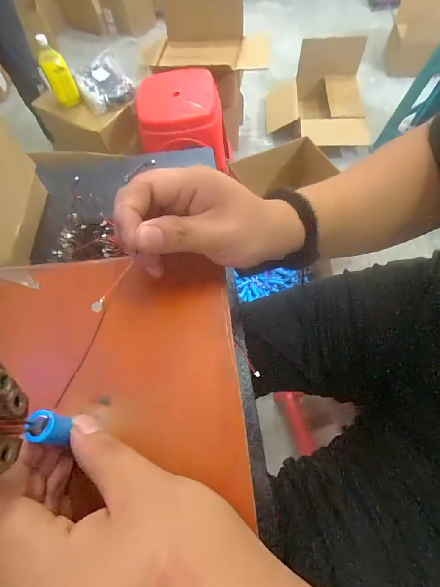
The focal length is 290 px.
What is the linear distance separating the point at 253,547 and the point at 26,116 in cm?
174.8

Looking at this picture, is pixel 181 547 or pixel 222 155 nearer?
pixel 181 547

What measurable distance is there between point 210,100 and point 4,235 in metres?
0.731

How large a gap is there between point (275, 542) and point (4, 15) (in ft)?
5.254

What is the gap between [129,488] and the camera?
122mm

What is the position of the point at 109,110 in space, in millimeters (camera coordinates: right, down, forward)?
(-400, -661, 1037)

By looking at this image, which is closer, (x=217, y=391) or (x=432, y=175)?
(x=217, y=391)

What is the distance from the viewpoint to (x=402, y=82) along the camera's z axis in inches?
60.28

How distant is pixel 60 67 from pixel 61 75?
27mm

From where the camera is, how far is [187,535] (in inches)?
4.40

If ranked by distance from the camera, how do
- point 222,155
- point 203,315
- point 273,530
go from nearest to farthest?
point 203,315 → point 273,530 → point 222,155

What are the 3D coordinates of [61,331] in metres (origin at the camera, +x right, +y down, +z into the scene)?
(-0.121, 0.029, 0.218)

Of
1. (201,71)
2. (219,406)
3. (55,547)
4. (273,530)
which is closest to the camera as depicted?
(55,547)

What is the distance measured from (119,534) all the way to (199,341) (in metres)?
0.125

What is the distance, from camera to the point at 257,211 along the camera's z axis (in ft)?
0.666

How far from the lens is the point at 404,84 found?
1538 mm

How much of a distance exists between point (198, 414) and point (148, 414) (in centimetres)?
3.3

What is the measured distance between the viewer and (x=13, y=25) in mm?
996

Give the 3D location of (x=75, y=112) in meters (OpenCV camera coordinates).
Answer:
(-0.509, -0.636, 1.007)

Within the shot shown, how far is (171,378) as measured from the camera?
0.670ft

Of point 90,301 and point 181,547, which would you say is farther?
point 90,301

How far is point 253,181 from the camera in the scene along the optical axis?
1.087 metres

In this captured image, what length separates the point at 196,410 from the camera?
196mm
